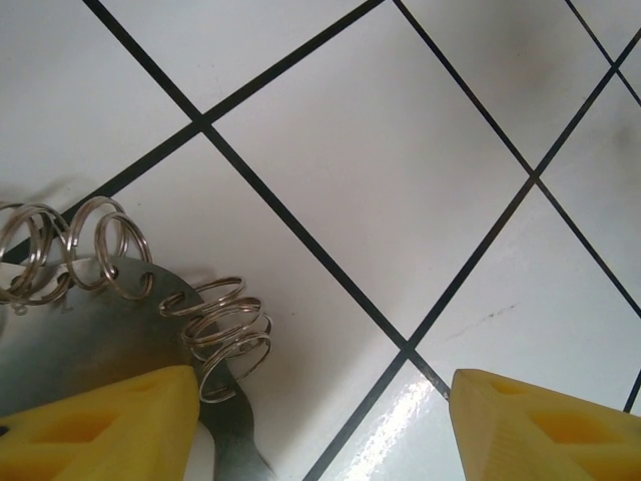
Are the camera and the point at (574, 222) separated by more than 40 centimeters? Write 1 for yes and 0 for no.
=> 0
